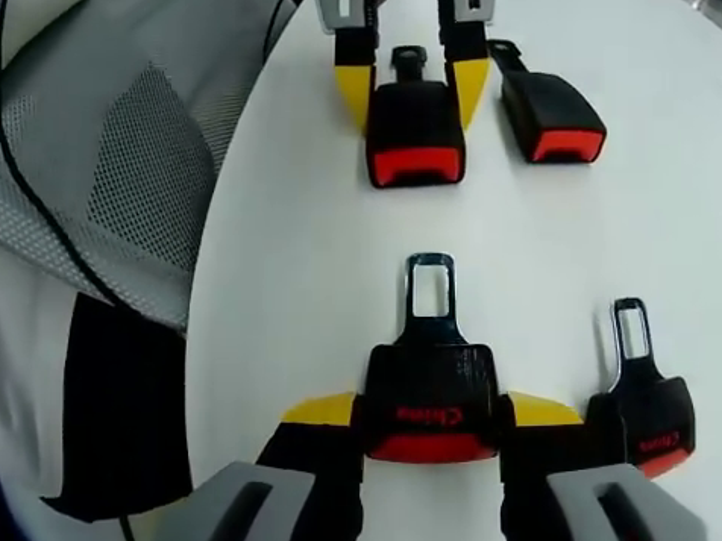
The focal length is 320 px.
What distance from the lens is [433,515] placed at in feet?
0.344

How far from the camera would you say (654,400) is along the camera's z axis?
0.083 meters

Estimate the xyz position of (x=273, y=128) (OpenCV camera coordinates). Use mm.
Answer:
(-69, -105, 219)

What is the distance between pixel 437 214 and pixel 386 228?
0.029 metres

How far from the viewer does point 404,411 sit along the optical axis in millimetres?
106

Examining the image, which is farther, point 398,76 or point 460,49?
point 398,76

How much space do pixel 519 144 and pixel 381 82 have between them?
0.383 feet

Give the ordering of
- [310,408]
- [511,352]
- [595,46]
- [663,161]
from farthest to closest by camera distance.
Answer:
[595,46] > [663,161] > [511,352] > [310,408]

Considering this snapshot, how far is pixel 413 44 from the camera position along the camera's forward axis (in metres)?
0.242

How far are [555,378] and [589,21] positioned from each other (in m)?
0.460

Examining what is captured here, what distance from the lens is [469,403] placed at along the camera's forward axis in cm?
10.3

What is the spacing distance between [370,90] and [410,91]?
23mm

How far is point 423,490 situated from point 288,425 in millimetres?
69

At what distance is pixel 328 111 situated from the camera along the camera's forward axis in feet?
0.712

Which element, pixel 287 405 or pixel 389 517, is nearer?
pixel 389 517

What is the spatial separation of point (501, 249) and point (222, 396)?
161 millimetres

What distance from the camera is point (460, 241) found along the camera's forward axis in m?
0.157

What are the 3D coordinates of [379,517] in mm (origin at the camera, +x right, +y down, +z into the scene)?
(3, 106, 109)

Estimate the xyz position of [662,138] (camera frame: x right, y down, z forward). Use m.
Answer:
(0.255, -0.117, 0.168)

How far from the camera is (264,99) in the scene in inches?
9.42

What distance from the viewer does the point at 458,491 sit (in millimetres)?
108

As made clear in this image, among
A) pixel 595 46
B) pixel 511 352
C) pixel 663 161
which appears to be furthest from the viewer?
pixel 595 46

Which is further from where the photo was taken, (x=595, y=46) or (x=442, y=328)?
(x=595, y=46)
